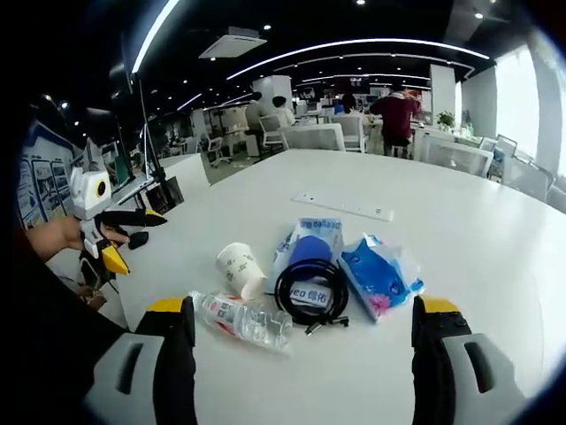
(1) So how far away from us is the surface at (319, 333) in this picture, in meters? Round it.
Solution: 0.25 m.
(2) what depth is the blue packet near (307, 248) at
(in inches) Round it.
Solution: 15 in.
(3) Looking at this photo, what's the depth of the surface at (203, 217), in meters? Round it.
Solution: 0.59 m.
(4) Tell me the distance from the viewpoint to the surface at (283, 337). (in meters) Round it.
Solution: 0.22 m.
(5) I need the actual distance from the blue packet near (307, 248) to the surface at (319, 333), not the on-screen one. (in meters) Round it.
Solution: 0.18 m.
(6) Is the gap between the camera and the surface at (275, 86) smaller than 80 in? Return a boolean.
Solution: False
